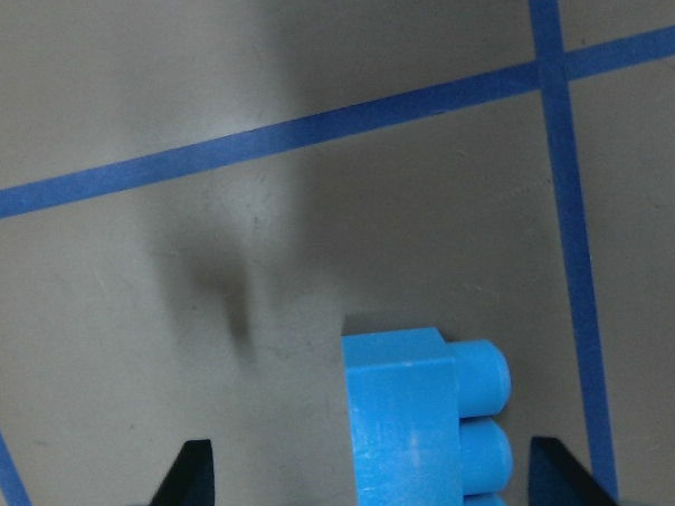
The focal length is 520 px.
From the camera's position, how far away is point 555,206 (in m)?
0.191

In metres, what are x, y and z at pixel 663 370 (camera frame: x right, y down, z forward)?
(0.131, 0.047, 0.208)

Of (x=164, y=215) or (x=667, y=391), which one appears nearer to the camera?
(x=164, y=215)

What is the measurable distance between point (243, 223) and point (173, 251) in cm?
2.8

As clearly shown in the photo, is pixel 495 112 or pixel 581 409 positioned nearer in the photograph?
pixel 495 112

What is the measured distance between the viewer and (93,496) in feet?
0.691

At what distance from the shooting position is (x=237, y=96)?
179 millimetres

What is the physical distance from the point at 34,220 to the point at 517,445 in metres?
0.207

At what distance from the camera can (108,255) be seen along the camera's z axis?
7.46 inches

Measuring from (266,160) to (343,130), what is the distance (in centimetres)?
2.9

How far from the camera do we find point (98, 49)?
17.5cm

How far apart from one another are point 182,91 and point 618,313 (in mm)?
182

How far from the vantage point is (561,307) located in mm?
200

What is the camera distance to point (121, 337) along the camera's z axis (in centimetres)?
19.7

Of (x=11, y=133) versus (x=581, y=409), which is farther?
(x=581, y=409)

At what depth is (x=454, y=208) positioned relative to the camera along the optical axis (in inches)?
7.48

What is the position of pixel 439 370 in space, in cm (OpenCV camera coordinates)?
(3.4, 4.0, 17.4)

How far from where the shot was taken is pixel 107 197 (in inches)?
7.29

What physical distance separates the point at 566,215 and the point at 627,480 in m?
0.120

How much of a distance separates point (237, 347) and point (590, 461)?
15.4 cm

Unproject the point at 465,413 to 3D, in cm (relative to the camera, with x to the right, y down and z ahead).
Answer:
(4.6, 5.8, 18.6)
